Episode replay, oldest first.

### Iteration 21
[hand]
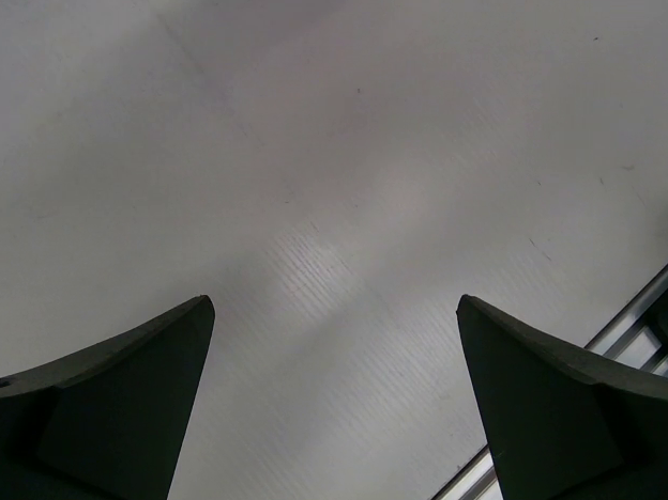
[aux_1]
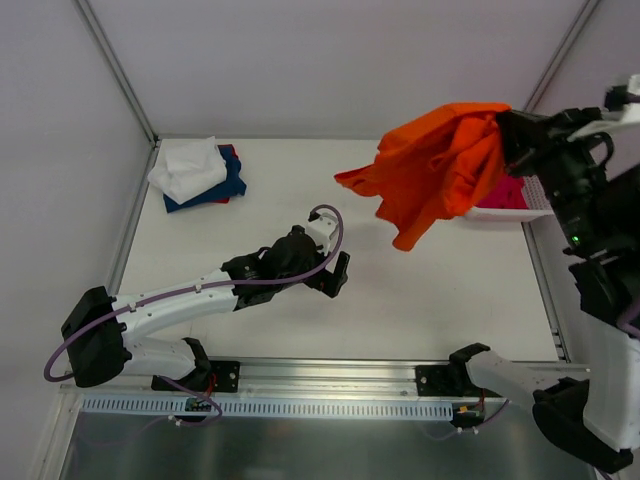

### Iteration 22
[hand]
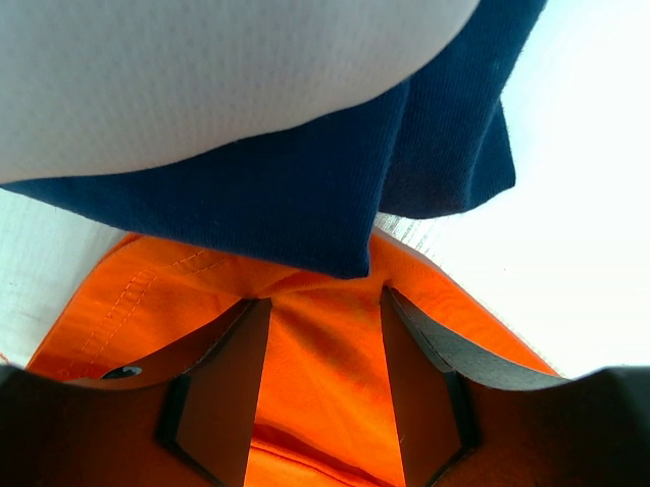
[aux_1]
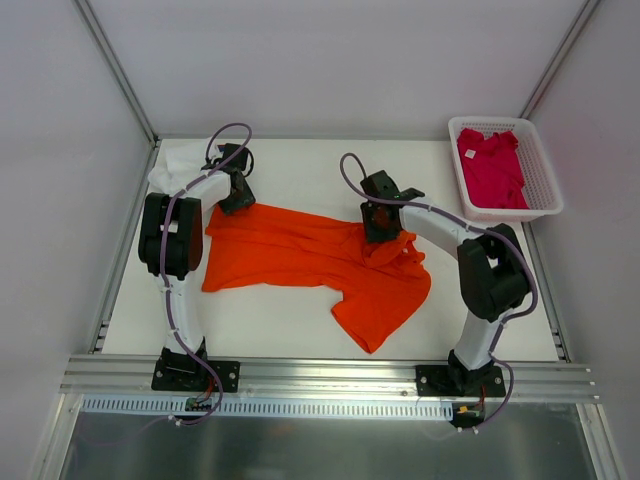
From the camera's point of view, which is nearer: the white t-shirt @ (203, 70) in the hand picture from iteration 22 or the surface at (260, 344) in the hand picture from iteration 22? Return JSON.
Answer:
{"estimate": "white t-shirt @ (203, 70) in the hand picture from iteration 22"}
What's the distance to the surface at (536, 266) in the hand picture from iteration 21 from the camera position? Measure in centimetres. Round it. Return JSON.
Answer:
{"estimate_cm": 31}
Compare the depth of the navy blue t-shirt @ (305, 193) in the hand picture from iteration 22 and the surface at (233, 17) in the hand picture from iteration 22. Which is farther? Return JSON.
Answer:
{"estimate": "navy blue t-shirt @ (305, 193) in the hand picture from iteration 22"}
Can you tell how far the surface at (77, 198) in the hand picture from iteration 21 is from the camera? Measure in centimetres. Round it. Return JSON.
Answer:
{"estimate_cm": 27}
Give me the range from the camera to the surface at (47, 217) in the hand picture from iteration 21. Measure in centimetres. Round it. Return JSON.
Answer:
{"estimate_cm": 26}
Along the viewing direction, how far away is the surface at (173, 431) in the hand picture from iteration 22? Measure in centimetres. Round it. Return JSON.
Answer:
{"estimate_cm": 6}
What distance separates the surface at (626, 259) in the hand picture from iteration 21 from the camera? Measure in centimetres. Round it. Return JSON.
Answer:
{"estimate_cm": 33}
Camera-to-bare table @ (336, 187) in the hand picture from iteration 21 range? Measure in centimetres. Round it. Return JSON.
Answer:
{"estimate_cm": 29}
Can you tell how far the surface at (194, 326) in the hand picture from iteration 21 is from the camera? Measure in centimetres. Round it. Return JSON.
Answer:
{"estimate_cm": 13}
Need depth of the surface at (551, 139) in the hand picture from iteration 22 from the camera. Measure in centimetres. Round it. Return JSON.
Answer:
{"estimate_cm": 14}
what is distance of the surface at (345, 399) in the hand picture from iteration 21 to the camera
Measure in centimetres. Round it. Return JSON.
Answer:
{"estimate_cm": 28}
